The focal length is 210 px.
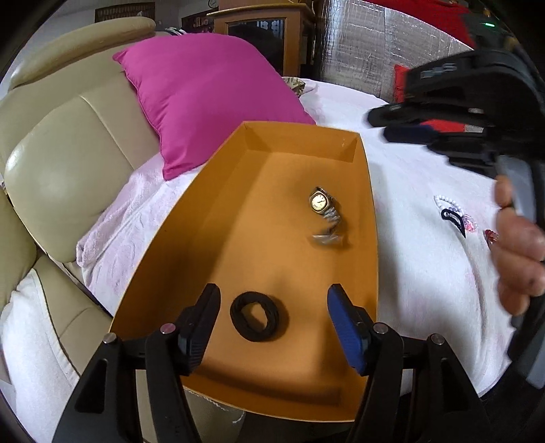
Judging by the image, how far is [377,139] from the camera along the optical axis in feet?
1.580

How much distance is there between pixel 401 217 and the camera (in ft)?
0.912

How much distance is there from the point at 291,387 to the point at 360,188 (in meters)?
0.264

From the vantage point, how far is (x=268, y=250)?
24.4 centimetres

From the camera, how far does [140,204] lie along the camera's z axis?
0.978 ft

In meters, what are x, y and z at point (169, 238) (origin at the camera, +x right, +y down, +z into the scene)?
(-0.113, 0.005, 0.211)

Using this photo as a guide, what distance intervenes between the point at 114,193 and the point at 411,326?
0.486 m

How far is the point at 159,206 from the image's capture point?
0.979 ft

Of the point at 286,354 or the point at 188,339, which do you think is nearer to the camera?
the point at 188,339

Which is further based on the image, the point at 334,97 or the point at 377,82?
the point at 377,82

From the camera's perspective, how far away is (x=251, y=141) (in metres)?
0.359

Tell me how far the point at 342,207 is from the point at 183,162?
0.890 feet

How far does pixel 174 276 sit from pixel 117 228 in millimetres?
158

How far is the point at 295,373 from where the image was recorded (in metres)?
0.166

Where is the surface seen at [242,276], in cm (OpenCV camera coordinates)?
(-3.2, 4.7, 22.4)

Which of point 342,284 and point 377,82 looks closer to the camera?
point 342,284

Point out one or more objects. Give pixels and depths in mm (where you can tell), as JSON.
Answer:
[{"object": "cream leather headboard", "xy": [61, 163]}, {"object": "magenta pillow", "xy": [211, 102], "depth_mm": 301}, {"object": "orange box", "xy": [201, 218], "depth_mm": 265}, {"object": "black hair tie", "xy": [258, 315]}, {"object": "small clear packet", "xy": [325, 238]}, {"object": "gold-faced watch", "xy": [322, 204], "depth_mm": 270}]

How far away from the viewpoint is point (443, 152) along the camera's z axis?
123 millimetres
